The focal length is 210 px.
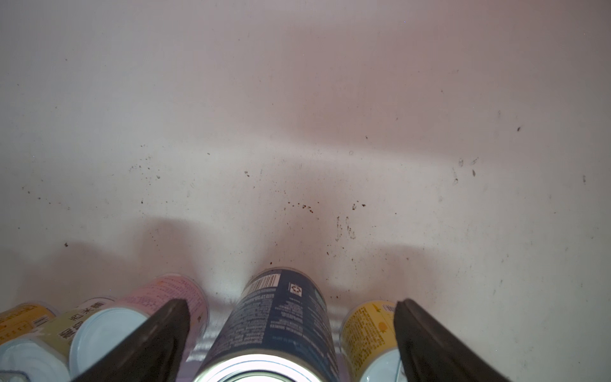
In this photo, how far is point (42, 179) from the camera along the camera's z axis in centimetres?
21.9

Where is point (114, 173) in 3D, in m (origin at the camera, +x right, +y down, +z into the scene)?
(-0.182, -0.015, 0.215)

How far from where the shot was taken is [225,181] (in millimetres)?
209

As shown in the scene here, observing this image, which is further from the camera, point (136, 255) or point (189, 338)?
point (136, 255)

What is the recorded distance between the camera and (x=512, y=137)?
0.20 meters

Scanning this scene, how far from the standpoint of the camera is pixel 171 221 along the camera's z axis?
212mm

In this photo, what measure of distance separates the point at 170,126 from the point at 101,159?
78 millimetres

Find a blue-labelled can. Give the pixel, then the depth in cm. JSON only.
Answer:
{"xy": [274, 317], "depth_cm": 12.8}

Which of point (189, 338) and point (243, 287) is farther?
point (243, 287)

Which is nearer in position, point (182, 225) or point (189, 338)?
point (189, 338)

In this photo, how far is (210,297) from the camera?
8.35 inches

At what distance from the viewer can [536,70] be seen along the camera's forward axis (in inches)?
7.68

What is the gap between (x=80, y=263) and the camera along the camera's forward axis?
0.714 feet

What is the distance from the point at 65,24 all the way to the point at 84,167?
5.46 inches

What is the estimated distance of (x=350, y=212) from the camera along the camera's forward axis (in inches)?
8.03

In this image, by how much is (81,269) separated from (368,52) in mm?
348

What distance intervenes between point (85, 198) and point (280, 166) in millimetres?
201

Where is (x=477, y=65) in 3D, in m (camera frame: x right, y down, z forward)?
(0.169, -0.107, 0.197)
